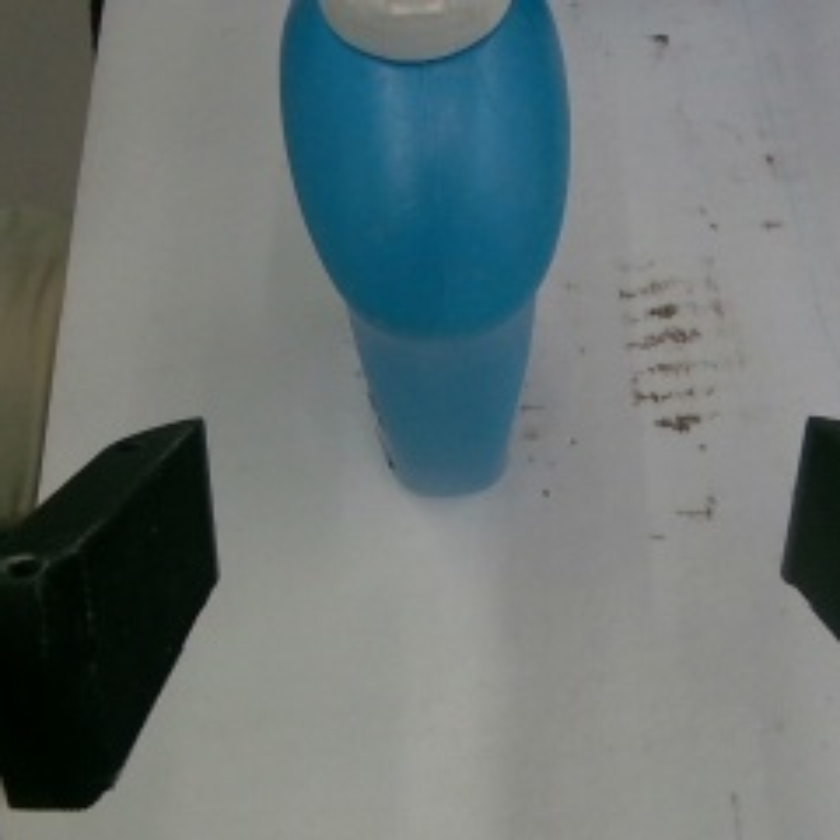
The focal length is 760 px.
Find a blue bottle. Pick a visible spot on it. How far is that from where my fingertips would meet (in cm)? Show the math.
Where the fingertips would meet: at (489, 463), depth ≈ 11.2 cm
Blue bottle: at (428, 127), depth ≈ 13.0 cm
Ahead = object depth − fingertip depth = 13.0 − 11.2 = 1.8 cm
Right of the fingertips ≈ -0.9 cm
Down from the fingertips ≈ -5.7 cm
Straight-line distance = √(ahead² + right² + down²) = √(1.8² + (-0.9)² + (-5.7)²) = 6.0 cm
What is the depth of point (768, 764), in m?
0.245
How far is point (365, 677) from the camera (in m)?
0.259
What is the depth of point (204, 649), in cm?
26.5
